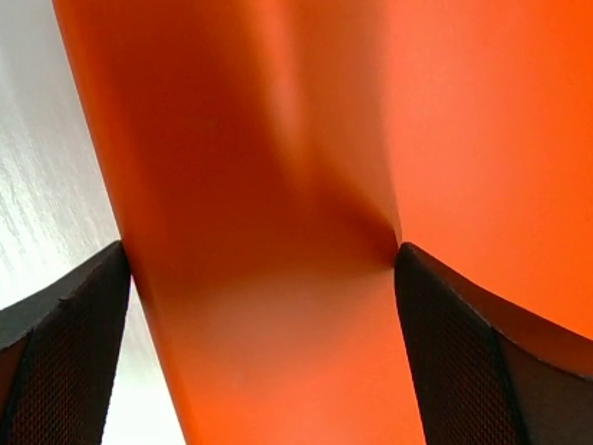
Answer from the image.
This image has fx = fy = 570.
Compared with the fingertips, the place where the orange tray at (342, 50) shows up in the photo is higher.
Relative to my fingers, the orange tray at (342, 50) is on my right.
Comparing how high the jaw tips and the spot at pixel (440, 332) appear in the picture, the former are higher.
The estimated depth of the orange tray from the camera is 5 inches.
